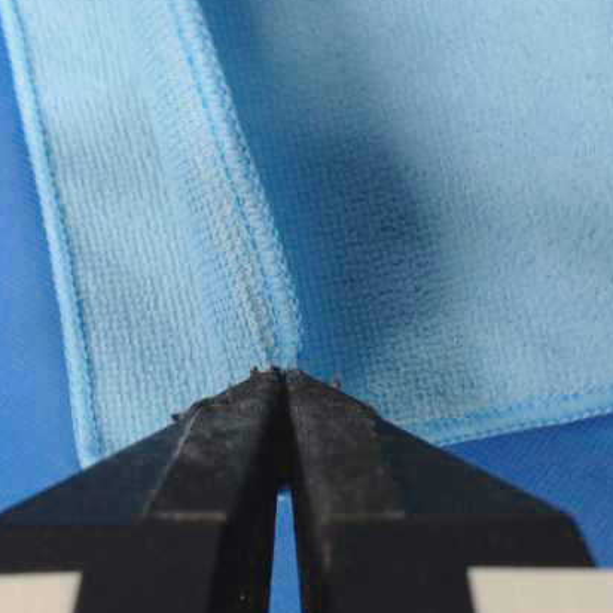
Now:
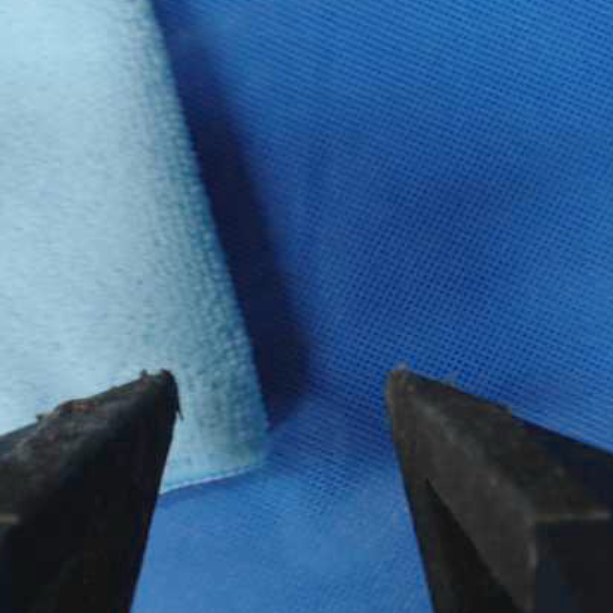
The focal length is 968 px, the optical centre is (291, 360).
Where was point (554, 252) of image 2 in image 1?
out of view
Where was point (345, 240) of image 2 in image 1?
out of view
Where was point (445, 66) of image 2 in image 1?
out of view
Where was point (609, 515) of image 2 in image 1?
on the gripper
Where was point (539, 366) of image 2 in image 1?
out of view
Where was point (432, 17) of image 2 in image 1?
out of view
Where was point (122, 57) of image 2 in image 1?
out of view
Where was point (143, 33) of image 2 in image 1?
out of view
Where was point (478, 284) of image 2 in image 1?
out of view
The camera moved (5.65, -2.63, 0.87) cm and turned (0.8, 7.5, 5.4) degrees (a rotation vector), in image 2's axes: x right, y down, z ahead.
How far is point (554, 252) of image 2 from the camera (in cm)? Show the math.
In image 1: out of view, so can't triangulate
Depth by eye ≈ 18.8 cm
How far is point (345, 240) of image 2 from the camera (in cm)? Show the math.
In image 1: out of view, so can't triangulate
Depth by eye ≈ 18.9 cm
